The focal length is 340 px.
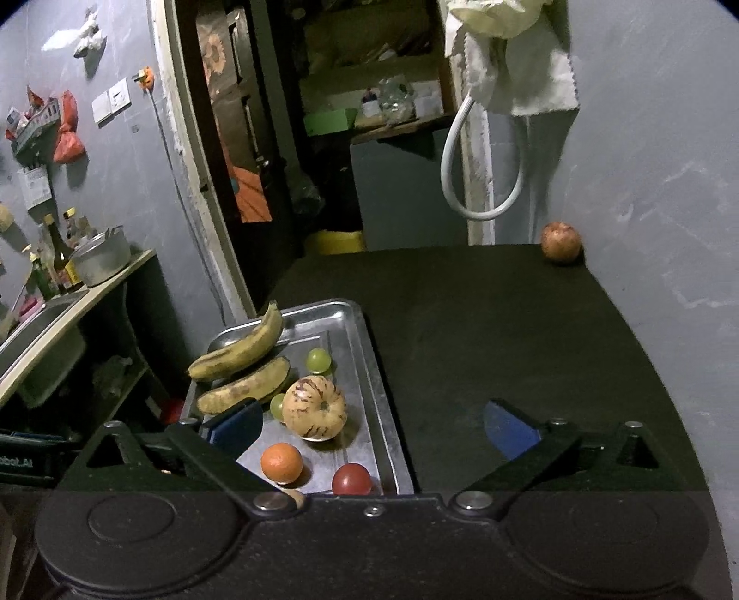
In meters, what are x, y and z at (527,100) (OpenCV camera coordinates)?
(0.241, -0.345, 0.426)

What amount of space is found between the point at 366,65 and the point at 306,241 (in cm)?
109.8

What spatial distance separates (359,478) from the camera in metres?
0.218

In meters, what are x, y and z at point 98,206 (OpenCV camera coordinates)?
(-0.928, -0.383, 0.844)

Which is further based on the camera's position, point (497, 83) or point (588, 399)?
point (497, 83)

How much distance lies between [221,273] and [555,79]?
3.141 ft

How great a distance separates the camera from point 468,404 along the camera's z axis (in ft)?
0.941

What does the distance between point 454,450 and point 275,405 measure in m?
0.160

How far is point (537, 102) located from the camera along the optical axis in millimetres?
411

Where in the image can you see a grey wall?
(669, 184)

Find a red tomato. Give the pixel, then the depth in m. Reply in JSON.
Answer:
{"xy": [352, 479], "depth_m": 0.218}

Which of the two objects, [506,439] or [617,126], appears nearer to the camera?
[506,439]

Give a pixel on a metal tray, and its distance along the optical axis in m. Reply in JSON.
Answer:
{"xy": [364, 341], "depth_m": 0.356}

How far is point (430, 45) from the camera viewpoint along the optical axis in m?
1.459

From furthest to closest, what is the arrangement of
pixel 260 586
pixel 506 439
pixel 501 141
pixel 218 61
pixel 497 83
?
pixel 218 61 → pixel 501 141 → pixel 497 83 → pixel 506 439 → pixel 260 586

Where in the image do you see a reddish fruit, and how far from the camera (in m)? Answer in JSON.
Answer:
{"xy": [560, 242], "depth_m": 0.427}

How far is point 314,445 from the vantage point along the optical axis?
0.902ft

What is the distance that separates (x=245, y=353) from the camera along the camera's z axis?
358 millimetres

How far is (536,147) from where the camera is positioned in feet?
1.933

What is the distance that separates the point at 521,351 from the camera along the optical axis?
0.327 metres

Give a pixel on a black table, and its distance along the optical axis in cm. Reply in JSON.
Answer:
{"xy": [485, 323], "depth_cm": 37.3}

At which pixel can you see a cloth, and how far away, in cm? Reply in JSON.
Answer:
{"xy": [508, 69], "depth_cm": 41.2}

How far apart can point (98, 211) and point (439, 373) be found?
3.947 ft
